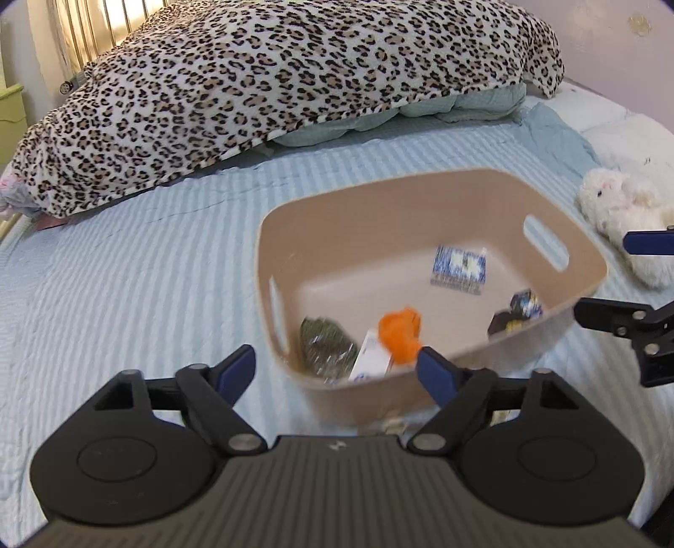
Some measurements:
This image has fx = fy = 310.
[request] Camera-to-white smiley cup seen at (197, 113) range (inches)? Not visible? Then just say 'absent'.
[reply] absent
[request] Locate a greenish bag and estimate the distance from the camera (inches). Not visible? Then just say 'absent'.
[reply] (327, 346), 11.6 inches
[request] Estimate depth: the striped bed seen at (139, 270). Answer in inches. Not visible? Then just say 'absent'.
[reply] 16.1
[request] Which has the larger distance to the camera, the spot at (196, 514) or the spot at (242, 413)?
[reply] spot at (242, 413)
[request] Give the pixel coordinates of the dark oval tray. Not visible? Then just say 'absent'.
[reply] absent
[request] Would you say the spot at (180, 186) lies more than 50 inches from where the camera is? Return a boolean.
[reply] false
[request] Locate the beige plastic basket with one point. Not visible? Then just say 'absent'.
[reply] (485, 198)
